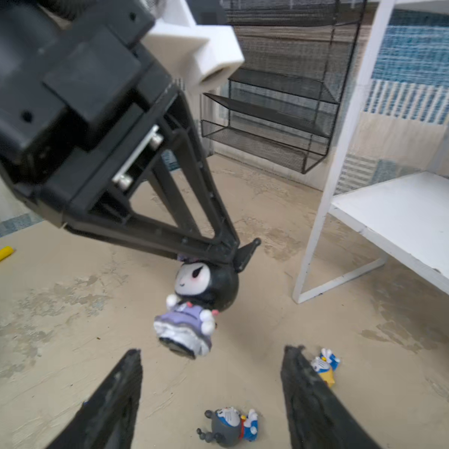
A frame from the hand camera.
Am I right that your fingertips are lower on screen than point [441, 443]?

no

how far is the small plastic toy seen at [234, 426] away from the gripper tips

7.4 in

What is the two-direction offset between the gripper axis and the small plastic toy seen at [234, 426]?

right: 0.9 in, down: 6.9 in

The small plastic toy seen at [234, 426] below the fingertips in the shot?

yes

